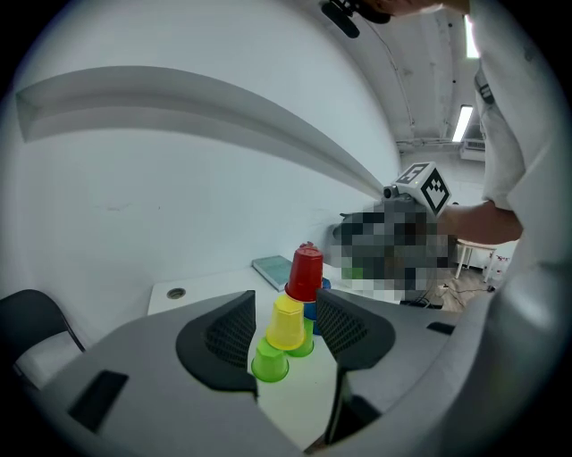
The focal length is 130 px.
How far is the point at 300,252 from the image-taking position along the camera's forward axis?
0.220 metres

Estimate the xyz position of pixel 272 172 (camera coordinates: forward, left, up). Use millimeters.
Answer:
(650, 66, 271)

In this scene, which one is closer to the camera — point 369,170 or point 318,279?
point 318,279

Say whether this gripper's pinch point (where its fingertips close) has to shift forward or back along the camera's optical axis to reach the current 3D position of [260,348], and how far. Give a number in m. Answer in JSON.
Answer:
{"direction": "forward", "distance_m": 0.065}

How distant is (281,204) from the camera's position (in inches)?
28.36

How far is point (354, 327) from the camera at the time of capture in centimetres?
5.2

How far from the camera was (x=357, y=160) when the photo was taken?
93.1cm

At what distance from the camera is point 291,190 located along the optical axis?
29.46 inches

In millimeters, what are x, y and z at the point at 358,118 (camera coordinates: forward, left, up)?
(948, -674, 996)

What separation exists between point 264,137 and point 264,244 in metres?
0.535

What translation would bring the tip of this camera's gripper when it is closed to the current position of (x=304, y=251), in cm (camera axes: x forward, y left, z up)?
(11.4, -2.4, 1.1)

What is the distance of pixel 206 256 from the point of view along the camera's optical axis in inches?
19.97

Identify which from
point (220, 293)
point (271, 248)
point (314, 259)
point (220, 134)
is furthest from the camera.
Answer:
point (271, 248)

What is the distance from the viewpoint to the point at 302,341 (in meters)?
0.196

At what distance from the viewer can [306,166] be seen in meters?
0.795

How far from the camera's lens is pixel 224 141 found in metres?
0.477

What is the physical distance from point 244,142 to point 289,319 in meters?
0.653

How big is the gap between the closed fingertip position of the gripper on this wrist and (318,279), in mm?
120

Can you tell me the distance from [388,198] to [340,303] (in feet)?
0.738

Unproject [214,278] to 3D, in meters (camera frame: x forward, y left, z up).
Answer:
(0.502, 0.295, -0.215)

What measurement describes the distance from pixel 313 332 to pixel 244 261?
1.446 feet

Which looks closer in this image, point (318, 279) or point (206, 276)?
point (318, 279)

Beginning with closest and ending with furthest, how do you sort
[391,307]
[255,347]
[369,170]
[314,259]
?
[391,307] < [314,259] < [255,347] < [369,170]

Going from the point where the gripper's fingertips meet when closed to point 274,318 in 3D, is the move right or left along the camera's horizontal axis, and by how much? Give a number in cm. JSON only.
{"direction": "left", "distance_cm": 2.5}

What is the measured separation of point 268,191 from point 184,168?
38.1 cm

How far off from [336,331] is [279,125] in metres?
0.775

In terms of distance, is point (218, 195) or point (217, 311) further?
point (218, 195)
